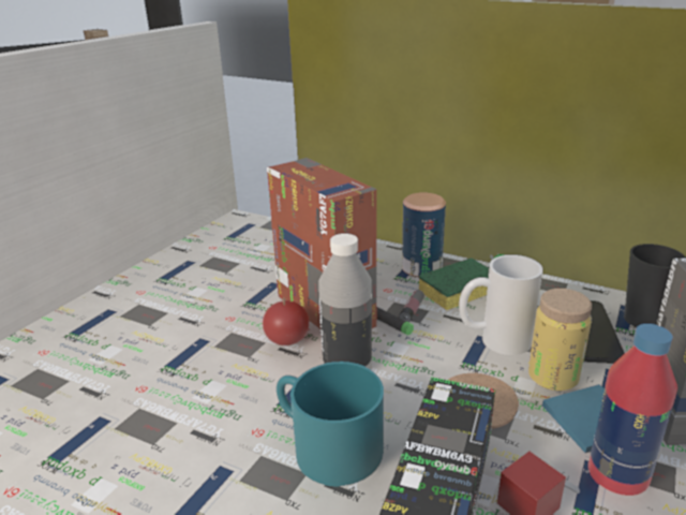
Q: camera to the can at 422,233 distance pls
A) 53 cm B) 280 cm C) 92 cm D) 160 cm
A: C) 92 cm
Q: If I'm looking through this camera, how far away is the mug at 507,304?
A) 159 cm B) 109 cm C) 74 cm
A: C) 74 cm
Q: Depth comparison between the sponge at 453,282 and point 569,321: which is farther?
A) point 569,321 B) the sponge at 453,282
A: B) the sponge at 453,282
Q: camera to the jar at 560,339 distance pls
A) 12 cm B) 67 cm C) 38 cm D) 22 cm
A: B) 67 cm
Q: Depth estimate for point 285,398, please.
A) 101 cm B) 66 cm
A: B) 66 cm
Q: What's the distance from my viewpoint to point 19,299?
A) 47 cm B) 85 cm
A: B) 85 cm
Q: Ranking point 390,424 and point 539,133 by distance from the camera, which comes out farther?
A) point 539,133 B) point 390,424
A: A) point 539,133
